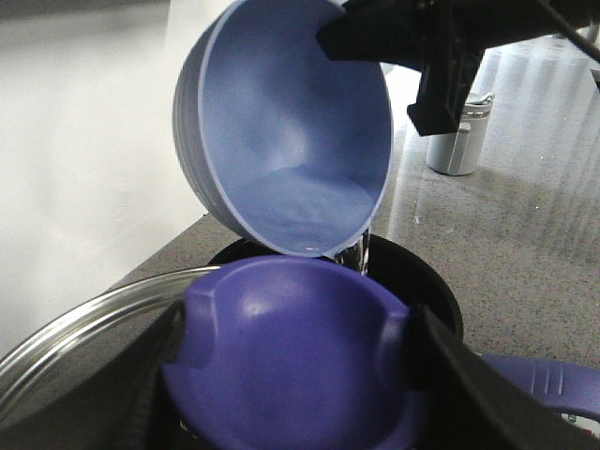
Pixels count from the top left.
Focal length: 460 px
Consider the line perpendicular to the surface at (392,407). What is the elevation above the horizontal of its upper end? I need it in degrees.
68 deg
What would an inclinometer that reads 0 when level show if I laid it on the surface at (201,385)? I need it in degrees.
59 deg
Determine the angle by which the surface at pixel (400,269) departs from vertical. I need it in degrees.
9 deg
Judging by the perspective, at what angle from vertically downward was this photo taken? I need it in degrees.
57 deg
